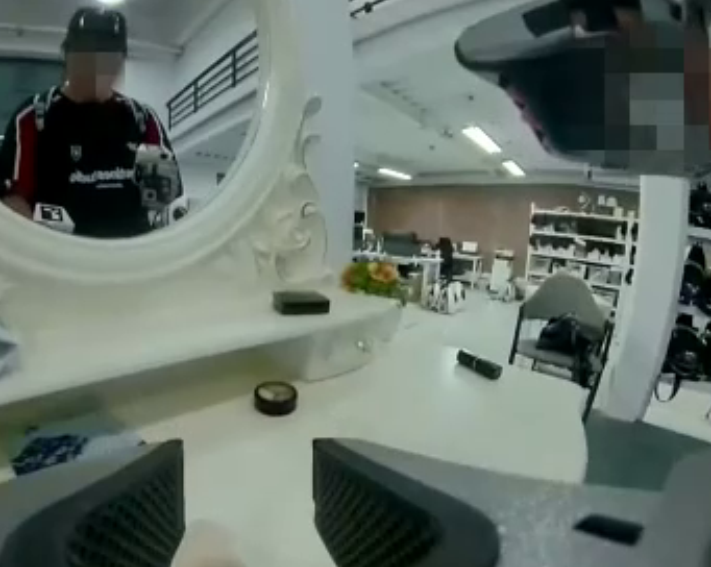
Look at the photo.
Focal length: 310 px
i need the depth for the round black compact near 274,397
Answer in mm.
Approximately 329 millimetres.
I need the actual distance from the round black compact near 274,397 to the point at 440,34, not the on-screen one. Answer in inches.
Approximately 115.7 inches.
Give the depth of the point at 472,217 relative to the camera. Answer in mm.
Approximately 6239 millimetres.
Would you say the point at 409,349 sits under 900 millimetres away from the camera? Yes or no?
Yes.
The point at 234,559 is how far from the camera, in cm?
Approximately 15.0 centimetres.
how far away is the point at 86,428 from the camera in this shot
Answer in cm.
Approximately 21.5 centimetres.
